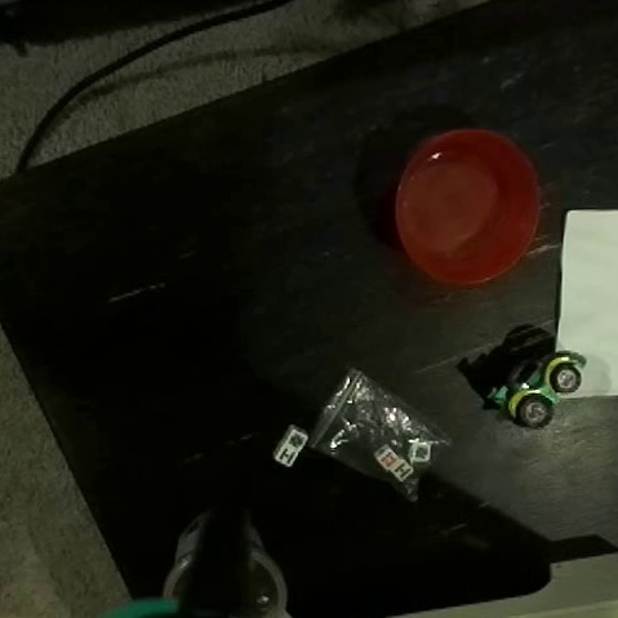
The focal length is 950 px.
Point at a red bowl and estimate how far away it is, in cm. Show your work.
Location: (470, 192)
Edges: (467, 129), (467, 284)
Apparent size = 284 − 129 = 155 px
True size ≈ 12.4 cm
Distance from the camera = focal length × true size / apparent size = 950 × 12.4 / 155 = 76.0 cm
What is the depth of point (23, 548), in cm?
127.3
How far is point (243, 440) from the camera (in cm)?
84.0
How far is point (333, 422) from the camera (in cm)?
84.5
